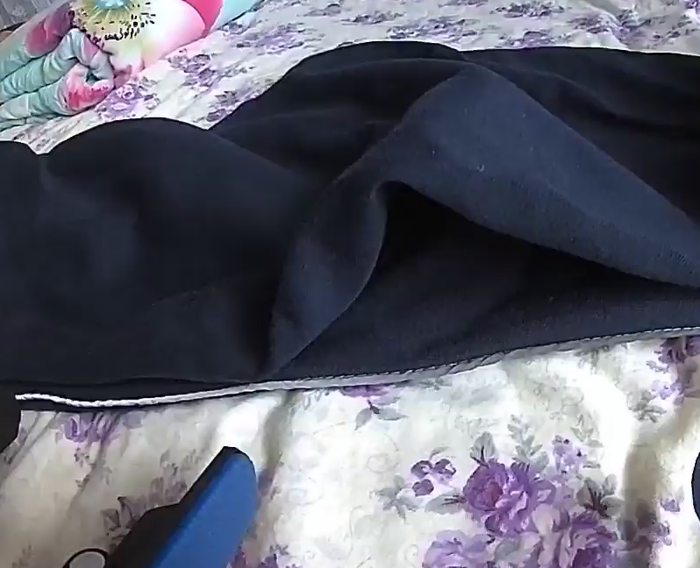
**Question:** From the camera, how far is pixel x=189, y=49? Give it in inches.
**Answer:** 19.7

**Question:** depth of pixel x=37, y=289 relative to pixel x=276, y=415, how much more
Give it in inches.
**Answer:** 2.9

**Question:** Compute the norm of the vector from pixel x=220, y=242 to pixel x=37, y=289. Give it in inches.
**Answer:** 4.1

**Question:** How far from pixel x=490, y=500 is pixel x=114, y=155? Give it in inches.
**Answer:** 9.6

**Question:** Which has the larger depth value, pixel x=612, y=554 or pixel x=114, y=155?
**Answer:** pixel x=114, y=155

